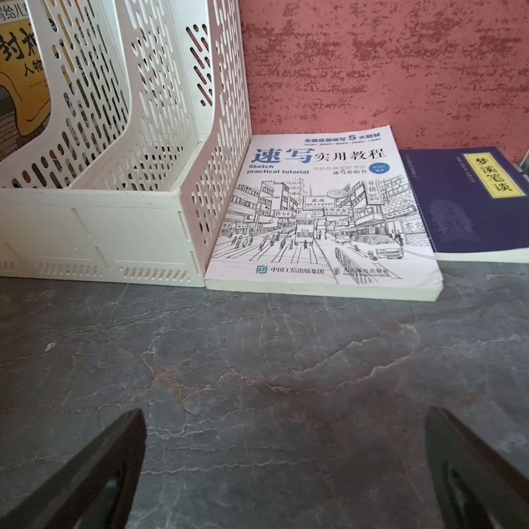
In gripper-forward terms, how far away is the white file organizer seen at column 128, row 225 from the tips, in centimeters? ~14.1 centimeters
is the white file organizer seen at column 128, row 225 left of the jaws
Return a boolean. true
